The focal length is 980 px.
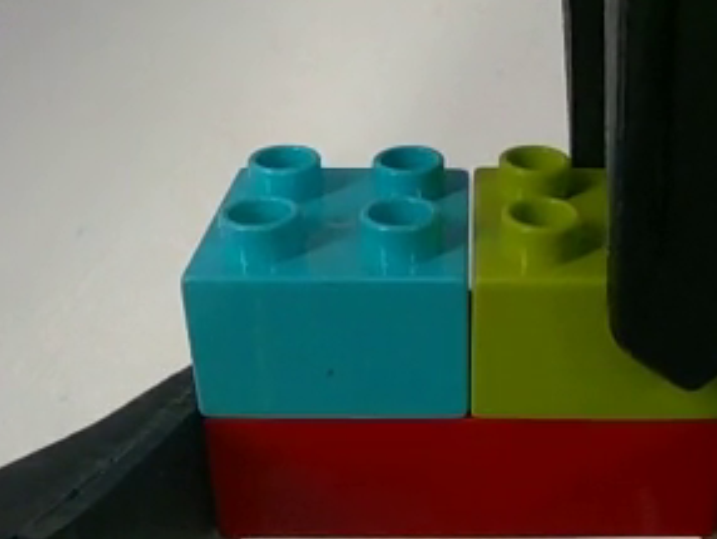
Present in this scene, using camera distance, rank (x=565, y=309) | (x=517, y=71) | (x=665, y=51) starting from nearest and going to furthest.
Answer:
(x=665, y=51) → (x=565, y=309) → (x=517, y=71)

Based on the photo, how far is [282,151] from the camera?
0.130 metres

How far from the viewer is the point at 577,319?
10.5 cm

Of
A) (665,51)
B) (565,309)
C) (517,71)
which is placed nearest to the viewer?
(665,51)

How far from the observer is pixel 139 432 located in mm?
113

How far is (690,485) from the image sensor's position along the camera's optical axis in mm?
115

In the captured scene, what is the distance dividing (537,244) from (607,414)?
0.022 m

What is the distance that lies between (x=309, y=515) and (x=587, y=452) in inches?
1.37

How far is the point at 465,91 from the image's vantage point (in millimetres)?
406

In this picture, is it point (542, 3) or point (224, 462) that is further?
point (542, 3)

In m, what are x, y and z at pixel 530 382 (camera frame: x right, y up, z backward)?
(0.019, -0.013, -0.110)

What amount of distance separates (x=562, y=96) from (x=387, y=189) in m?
0.286

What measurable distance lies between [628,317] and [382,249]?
0.028 meters

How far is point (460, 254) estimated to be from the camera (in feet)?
0.360

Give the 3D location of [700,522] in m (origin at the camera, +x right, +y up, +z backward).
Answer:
(0.042, -0.032, -0.117)

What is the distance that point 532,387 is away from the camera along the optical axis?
0.110 metres

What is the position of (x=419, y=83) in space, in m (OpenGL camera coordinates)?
(0.026, 0.078, -0.415)

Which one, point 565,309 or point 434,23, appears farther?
point 434,23

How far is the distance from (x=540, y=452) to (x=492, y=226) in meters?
0.027

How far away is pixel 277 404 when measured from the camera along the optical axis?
0.115 metres

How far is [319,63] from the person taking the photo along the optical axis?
1.426 ft

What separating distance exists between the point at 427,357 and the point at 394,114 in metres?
0.314
